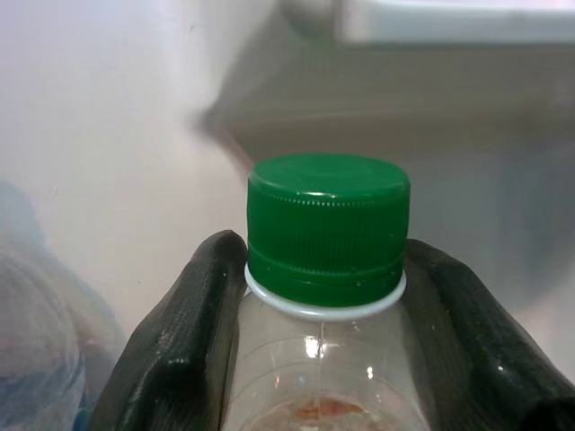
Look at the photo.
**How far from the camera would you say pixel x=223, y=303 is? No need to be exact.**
About 7 centimeters.

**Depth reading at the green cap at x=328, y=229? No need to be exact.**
About 6 centimeters.

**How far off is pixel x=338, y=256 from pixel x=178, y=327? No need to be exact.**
About 3 centimeters.

